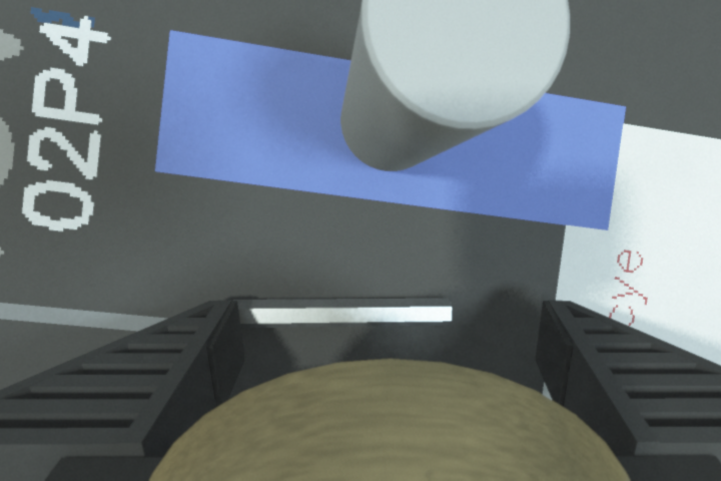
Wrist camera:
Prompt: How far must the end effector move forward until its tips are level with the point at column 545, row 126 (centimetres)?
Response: The point at column 545, row 126: 3.1 centimetres.

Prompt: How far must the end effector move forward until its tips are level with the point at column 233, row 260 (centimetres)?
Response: The point at column 233, row 260: 1.1 centimetres.

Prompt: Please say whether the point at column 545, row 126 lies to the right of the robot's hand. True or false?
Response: True

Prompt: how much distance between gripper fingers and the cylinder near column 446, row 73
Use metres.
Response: About 0.072 metres straight-line.

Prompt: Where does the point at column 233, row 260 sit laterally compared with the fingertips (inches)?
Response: 1.4 inches to the left, more or less.

